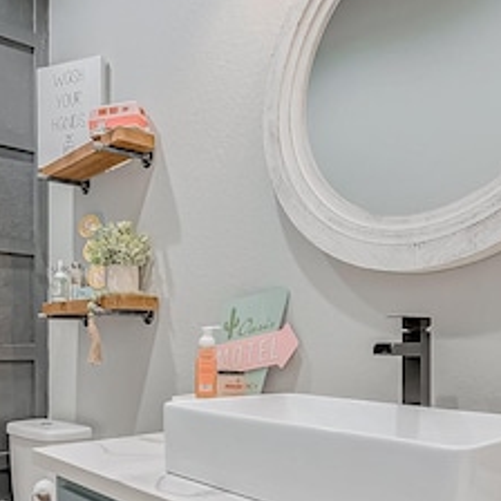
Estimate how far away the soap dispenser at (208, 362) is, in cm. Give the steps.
Edges: (207, 326), (205, 398)
Actual size ≈ 17.8 cm
Size in pixels = √((207 − 205)² + (398 − 326)²) = 72 px
Focal length ≈ 590 px
Depth = focal length × actual size / size in pixels = 590 × 17.8 / 72 = 145.9 cm
